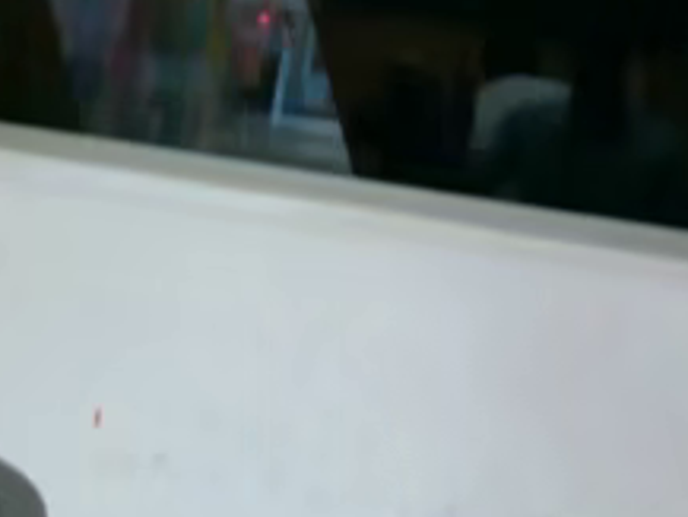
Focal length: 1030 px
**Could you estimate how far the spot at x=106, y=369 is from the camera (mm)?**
778 mm.

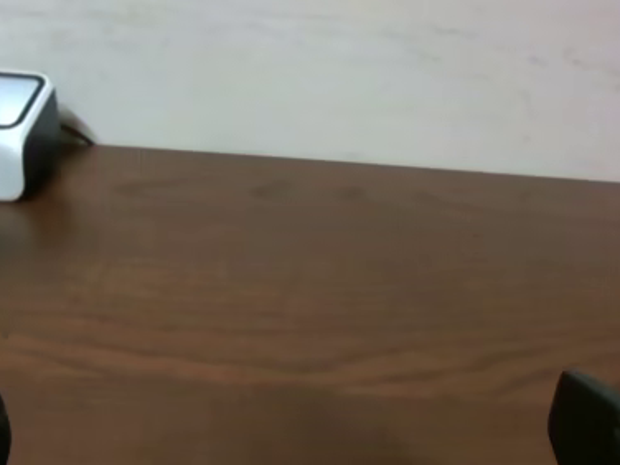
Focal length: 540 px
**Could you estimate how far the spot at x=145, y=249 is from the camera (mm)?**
431 mm.

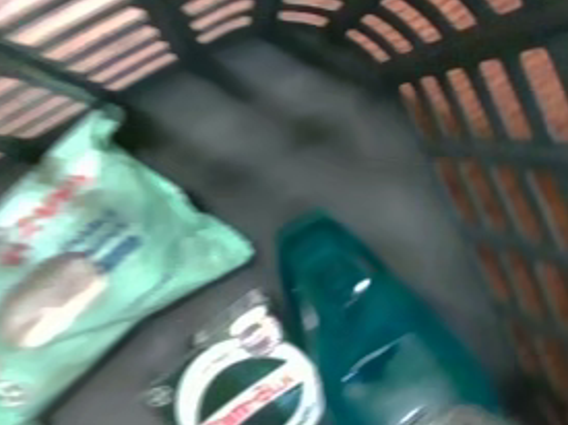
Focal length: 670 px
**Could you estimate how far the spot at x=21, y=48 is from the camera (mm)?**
147 mm.

